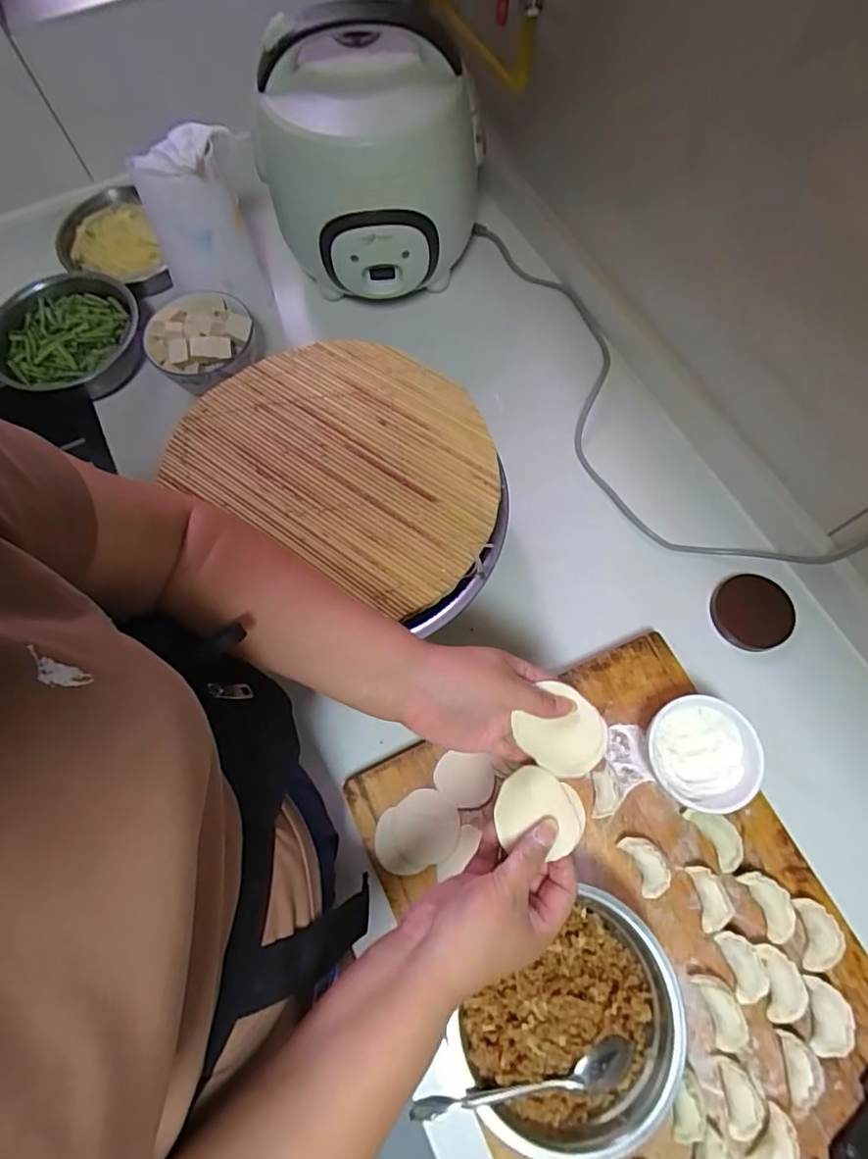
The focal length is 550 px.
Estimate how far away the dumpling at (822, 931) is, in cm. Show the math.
Edge pixels: (809, 898), (820, 974)
Physical size across the line of sight ≈ 6.4 cm
Size in the image = √((820 − 809)² + (974 − 898)²) = 77 px
Distance = focal length × physical size ÷ size in the image = 550 × 6.4 ÷ 77 = 45.7 cm
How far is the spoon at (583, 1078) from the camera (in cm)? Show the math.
Edge pixels: (410, 1119), (631, 1046)
Physical size across the line of sight ≈ 17.2 cm
Size in the image = √((631 − 410)² + (1119 − 1046)²) = 233 px
Distance = focal length × physical size ÷ size in the image = 550 × 17.2 ÷ 233 = 40.6 cm
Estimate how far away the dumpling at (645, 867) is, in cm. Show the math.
Edge pixels: (627, 836), (659, 898)
Physical size across the line of sight ≈ 6.1 cm
Size in the image = √((659 − 627)² + (898 − 836)²) = 70 px
Distance = focal length × physical size ÷ size in the image = 550 × 6.1 ÷ 70 = 47.9 cm
